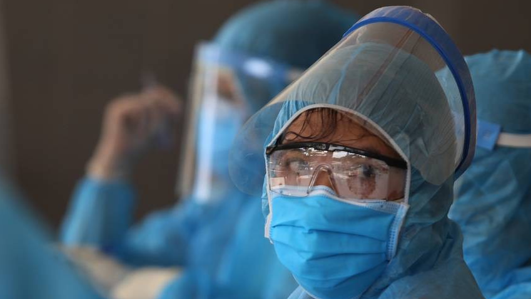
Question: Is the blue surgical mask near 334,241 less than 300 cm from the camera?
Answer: yes

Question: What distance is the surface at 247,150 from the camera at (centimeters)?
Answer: Around 164 cm.

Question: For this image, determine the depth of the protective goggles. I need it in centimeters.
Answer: The camera is 151 cm from the protective goggles.

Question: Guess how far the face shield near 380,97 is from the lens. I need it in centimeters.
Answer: 147 cm, roughly.

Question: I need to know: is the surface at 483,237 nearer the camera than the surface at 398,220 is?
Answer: no

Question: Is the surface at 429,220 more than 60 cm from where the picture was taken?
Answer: yes

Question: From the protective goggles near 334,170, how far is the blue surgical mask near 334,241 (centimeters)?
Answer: About 7 cm.

